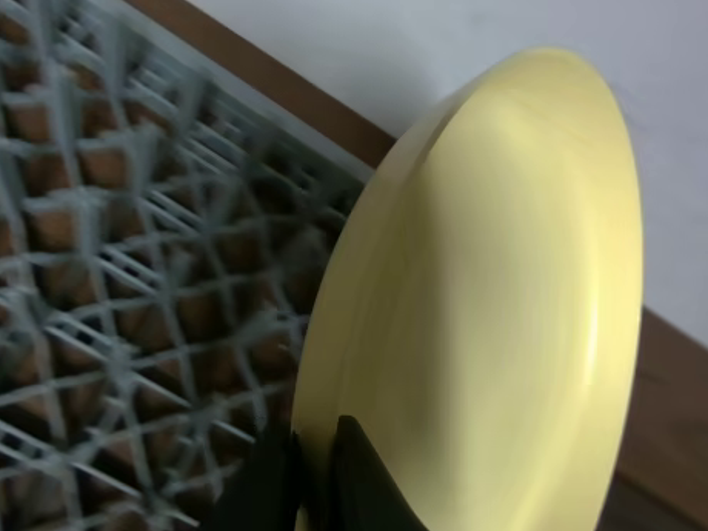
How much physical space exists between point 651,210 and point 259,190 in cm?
32.3

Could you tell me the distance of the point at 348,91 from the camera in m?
0.435

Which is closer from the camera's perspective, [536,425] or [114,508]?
[536,425]

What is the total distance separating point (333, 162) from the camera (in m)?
0.388

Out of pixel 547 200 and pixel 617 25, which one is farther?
pixel 617 25

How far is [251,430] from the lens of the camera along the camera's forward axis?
30.8 centimetres

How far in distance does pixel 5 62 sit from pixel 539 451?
0.384 m

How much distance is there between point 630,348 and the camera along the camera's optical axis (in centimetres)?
20.1

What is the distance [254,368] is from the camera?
0.322 meters

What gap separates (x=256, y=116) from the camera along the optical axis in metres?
0.372

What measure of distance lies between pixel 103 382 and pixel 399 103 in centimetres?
31.3

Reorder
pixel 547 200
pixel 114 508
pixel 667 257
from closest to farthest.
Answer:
pixel 547 200 → pixel 114 508 → pixel 667 257

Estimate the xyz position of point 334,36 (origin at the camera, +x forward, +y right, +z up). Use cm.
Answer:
(39.2, -1.6, 17.9)

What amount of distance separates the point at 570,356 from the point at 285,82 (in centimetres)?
33.0

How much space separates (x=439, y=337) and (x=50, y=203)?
0.257m

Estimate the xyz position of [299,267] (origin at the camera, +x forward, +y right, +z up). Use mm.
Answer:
(359, -40, -1)

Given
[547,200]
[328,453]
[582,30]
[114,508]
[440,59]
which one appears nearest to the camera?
[328,453]

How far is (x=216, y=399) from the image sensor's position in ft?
1.002

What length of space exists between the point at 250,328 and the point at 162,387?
0.067 metres

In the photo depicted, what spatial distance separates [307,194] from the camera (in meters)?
0.378

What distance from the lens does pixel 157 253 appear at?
0.314 meters

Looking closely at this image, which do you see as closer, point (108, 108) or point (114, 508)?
point (114, 508)

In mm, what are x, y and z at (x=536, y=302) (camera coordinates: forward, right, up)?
(187, 65, -13)
